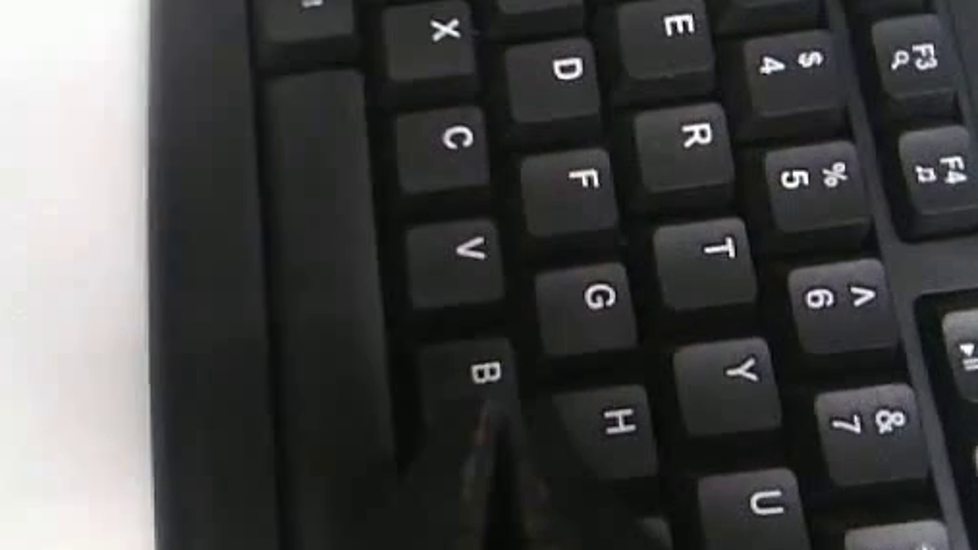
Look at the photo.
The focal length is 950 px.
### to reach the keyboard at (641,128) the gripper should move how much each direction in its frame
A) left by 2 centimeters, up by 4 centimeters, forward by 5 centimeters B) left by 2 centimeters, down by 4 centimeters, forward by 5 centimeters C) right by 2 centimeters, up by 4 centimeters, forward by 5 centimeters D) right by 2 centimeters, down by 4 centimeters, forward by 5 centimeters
C

